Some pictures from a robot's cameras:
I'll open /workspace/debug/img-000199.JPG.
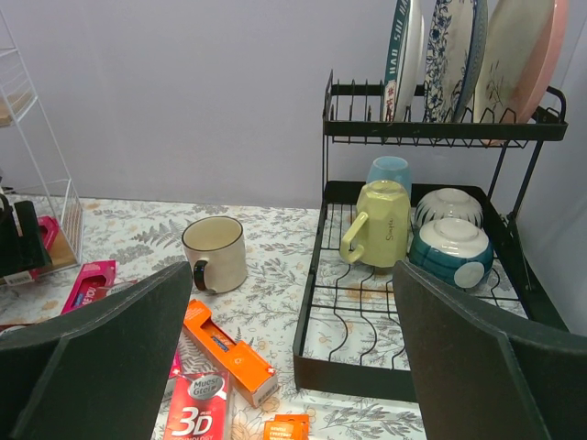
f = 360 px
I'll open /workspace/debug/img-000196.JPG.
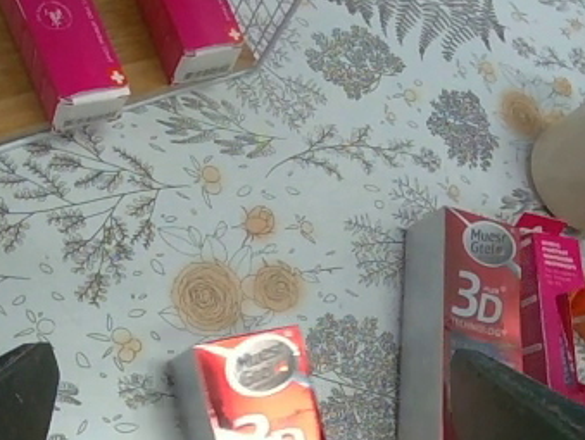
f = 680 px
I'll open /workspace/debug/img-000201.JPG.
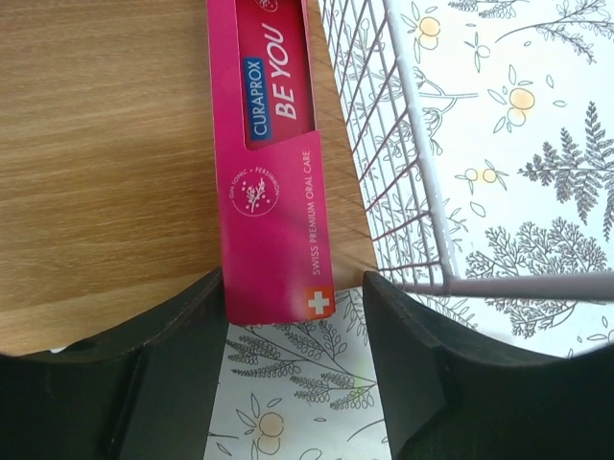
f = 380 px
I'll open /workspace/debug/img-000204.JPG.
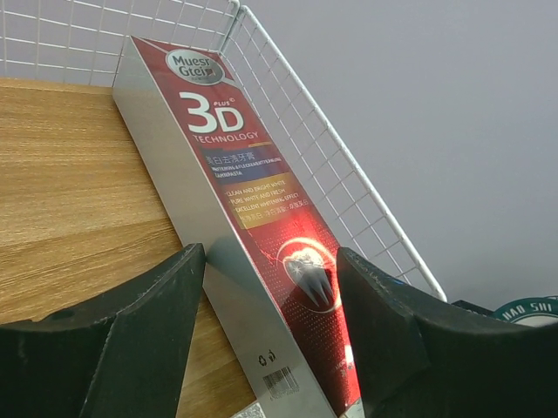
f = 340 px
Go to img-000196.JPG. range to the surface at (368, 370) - 38.3 centimetres
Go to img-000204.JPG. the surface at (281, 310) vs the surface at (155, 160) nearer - the surface at (281, 310)
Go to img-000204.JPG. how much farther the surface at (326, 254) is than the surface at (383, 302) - 6.5 centimetres
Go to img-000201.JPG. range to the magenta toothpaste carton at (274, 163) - 12.4 centimetres
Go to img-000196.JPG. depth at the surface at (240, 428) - 29.8 centimetres
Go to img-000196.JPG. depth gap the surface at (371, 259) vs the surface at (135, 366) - 8.3 centimetres
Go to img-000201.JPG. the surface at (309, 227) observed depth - 12.2 centimetres
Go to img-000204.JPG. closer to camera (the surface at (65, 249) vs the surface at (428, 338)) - the surface at (428, 338)
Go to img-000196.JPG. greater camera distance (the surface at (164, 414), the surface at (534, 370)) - the surface at (534, 370)
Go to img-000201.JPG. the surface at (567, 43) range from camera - 18.9 centimetres
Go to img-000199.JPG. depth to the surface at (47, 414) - 6.5 centimetres
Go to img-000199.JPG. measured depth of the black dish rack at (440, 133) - 40.4 centimetres
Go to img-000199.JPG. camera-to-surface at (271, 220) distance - 71.2 centimetres
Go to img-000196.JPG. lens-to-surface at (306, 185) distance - 41.1 centimetres
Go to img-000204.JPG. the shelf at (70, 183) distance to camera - 15.5 centimetres
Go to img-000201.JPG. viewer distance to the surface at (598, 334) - 17.3 centimetres
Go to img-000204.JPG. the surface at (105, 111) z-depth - 18.9 centimetres
